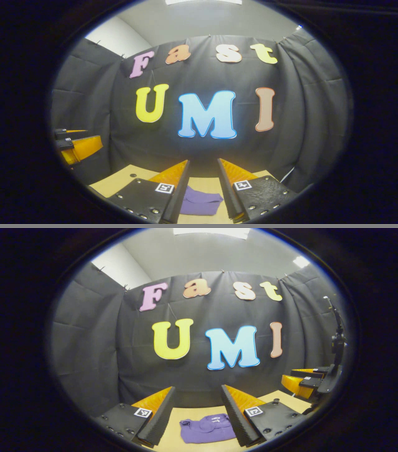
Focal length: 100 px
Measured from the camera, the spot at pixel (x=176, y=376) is 70.9 cm away.
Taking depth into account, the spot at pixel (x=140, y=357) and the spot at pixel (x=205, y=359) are 60.0 cm apart.
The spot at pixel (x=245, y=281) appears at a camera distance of 80.7 cm.
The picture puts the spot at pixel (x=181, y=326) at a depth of 78.6 cm.
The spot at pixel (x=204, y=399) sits 65.1 cm from the camera.
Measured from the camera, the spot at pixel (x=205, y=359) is 71.1 cm away.
